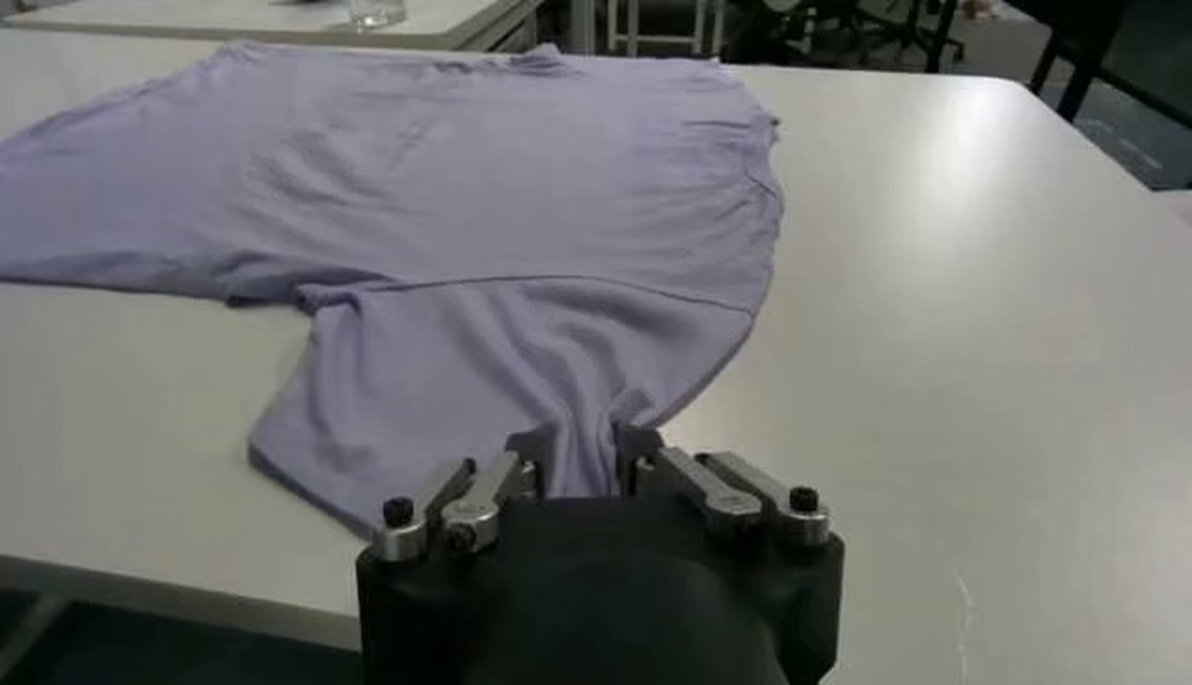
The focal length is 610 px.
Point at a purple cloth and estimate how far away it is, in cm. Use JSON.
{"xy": [507, 214], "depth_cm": 35.7}
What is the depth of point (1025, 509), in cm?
20.8
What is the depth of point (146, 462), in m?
0.223
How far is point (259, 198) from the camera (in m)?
0.375
